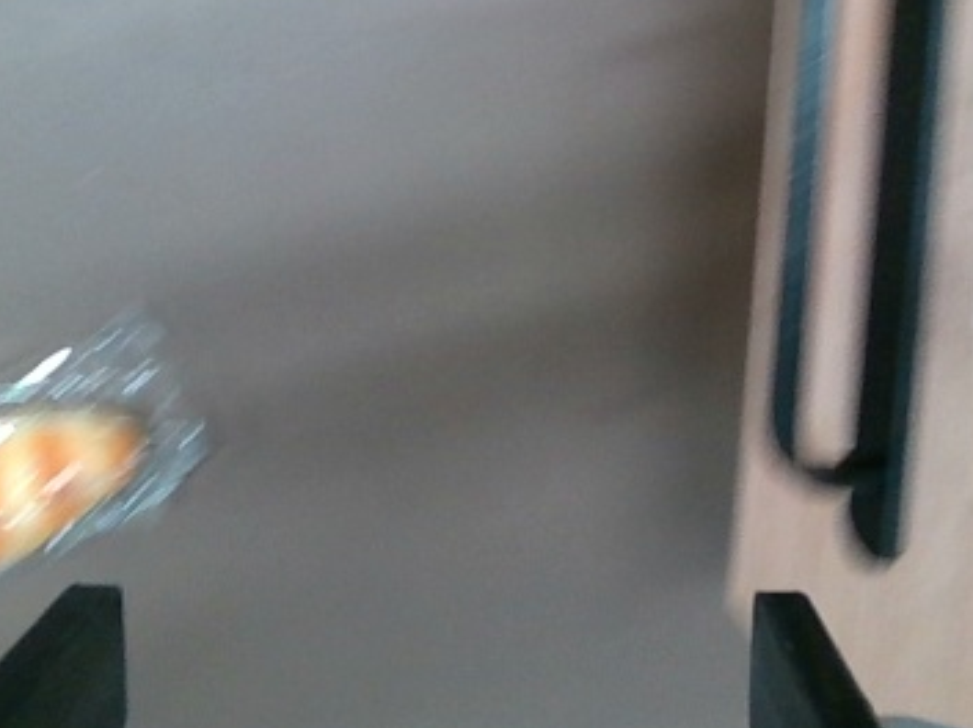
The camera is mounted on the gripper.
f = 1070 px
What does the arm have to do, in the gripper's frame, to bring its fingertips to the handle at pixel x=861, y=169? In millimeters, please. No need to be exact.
114 mm right / 39 mm up / 151 mm forward

